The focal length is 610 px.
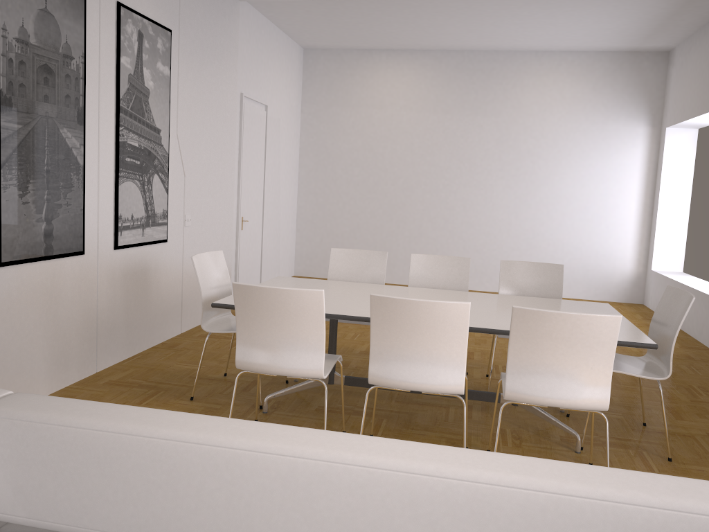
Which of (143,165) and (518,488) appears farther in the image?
(143,165)

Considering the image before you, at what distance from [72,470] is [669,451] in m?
3.20

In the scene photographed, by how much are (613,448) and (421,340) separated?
152 cm

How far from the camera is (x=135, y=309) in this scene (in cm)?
490

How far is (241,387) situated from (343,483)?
3.13 m

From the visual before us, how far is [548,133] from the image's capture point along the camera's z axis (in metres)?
8.78

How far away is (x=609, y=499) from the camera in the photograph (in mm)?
1198

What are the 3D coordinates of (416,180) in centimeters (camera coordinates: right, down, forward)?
(93, -109, 922)

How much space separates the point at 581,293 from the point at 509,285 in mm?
4656

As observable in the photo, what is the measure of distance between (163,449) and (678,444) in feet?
11.1

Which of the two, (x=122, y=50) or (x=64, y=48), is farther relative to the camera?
(x=122, y=50)

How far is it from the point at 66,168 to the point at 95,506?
10.1 ft

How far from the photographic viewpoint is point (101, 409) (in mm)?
1495

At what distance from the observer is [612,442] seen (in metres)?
3.66

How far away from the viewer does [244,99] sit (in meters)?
7.21

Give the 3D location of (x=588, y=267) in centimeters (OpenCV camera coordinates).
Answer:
(338, 21, 884)

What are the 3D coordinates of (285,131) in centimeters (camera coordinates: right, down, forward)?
(-99, -174, 881)

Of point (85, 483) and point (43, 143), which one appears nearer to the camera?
point (85, 483)

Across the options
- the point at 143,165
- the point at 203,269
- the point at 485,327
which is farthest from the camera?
the point at 143,165

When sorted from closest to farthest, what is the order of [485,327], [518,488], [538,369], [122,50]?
[518,488], [538,369], [485,327], [122,50]

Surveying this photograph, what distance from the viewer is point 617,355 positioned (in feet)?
12.7

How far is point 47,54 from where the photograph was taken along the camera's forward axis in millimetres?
3695

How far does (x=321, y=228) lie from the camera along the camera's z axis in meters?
9.58
